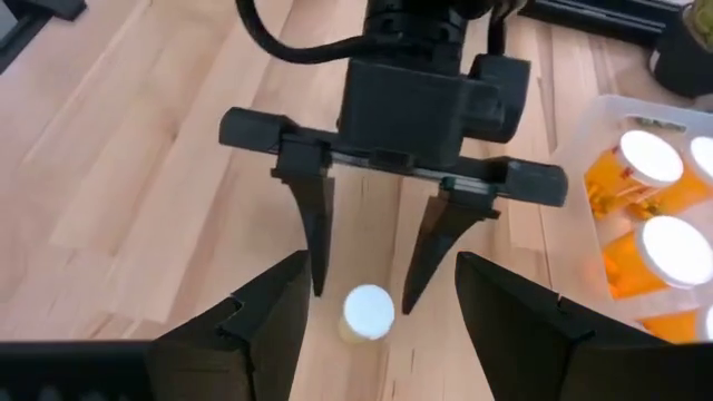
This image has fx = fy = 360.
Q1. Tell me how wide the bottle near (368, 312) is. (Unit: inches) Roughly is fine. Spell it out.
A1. one inch

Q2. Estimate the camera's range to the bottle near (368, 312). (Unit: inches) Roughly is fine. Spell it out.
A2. seven inches

